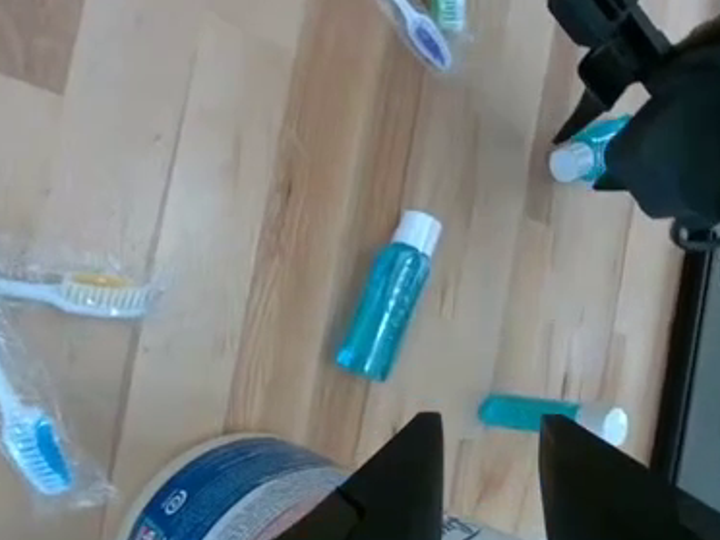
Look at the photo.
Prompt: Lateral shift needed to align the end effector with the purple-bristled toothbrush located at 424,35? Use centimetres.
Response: 1.4 cm left.

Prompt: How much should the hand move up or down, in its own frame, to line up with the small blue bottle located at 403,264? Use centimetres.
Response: 2.5 cm down.

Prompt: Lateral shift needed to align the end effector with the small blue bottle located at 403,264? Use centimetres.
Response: 2.5 cm left.

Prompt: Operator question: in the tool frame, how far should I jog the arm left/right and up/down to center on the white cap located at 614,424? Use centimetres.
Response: 9.0 cm right, 11.3 cm down.

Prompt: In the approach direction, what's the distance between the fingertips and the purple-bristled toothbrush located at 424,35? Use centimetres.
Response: 27.1 cm.

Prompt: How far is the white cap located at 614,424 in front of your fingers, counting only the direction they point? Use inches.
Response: 8.2 in.

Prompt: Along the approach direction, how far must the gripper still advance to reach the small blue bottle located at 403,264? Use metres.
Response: 0.219 m.

